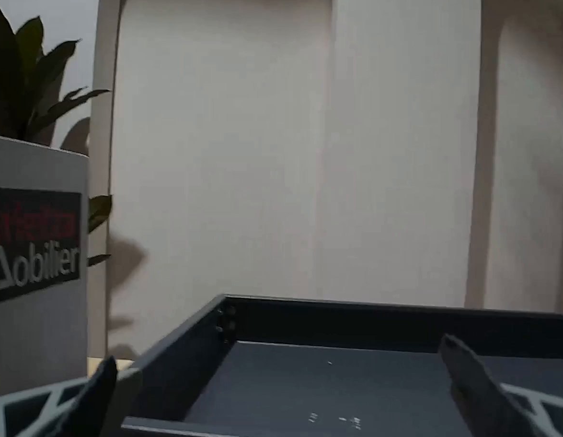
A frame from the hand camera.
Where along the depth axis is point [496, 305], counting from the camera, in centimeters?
Approximately 174.0 centimeters.

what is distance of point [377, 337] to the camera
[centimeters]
I'd estimate 54.0 centimeters.

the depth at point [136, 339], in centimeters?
It's about 174.5 centimeters away.

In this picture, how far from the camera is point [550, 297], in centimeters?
It's about 173.9 centimeters away.

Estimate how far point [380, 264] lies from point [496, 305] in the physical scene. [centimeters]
Best guess: 56.6 centimeters.

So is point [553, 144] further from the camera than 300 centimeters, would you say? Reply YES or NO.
NO

